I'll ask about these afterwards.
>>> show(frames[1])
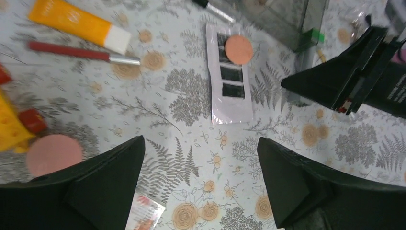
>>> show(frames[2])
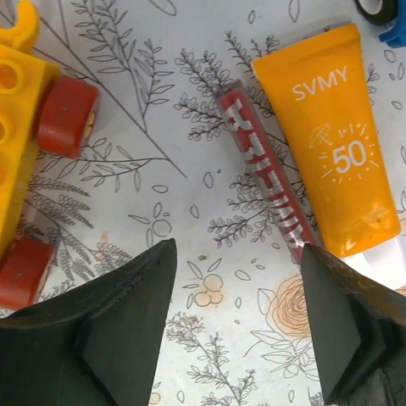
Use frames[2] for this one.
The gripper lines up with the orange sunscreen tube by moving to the right.
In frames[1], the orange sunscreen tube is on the left.
